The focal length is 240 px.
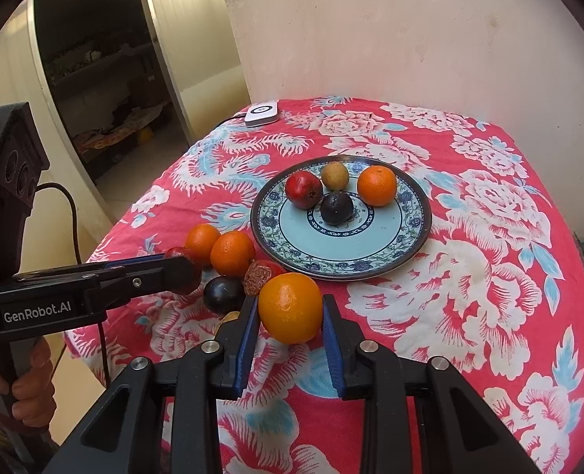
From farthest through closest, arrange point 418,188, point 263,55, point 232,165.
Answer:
1. point 263,55
2. point 232,165
3. point 418,188

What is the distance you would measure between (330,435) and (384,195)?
6.70 inches

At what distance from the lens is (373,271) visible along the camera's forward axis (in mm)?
143

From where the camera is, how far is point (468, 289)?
0.431 ft

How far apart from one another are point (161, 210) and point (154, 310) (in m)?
0.14

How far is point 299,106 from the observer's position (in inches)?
16.69

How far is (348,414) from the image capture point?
0.10 metres

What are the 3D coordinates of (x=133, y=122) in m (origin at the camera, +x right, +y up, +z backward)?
(-1.862, 1.357, -2.130)

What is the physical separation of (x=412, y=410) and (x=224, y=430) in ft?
0.34

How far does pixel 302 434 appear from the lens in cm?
9.4

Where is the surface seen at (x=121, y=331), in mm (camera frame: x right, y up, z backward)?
(-143, -79, -152)

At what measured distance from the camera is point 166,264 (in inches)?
4.85

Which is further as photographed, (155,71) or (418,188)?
(155,71)

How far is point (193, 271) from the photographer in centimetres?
13.6

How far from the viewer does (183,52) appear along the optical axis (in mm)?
1064

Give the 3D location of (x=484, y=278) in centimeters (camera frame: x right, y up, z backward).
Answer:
(14.2, -3.0, -13.3)

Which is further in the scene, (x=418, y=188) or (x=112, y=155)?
(x=112, y=155)

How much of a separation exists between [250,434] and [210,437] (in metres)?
0.08

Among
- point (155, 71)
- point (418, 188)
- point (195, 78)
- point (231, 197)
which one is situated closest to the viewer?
point (418, 188)

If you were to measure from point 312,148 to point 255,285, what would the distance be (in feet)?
0.71

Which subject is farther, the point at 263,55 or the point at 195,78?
the point at 195,78

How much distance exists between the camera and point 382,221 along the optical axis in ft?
0.60

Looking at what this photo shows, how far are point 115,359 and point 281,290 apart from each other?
6.22 inches
